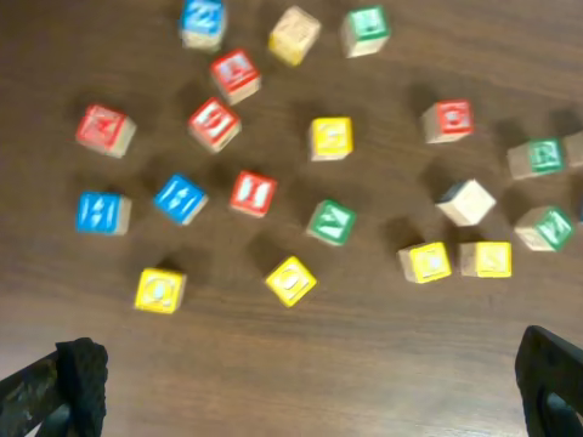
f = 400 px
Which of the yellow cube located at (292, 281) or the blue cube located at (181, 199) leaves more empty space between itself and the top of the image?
the yellow cube
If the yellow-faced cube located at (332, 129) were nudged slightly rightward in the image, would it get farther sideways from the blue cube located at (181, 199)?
yes
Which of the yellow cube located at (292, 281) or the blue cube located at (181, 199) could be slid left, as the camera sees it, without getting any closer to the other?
the blue cube
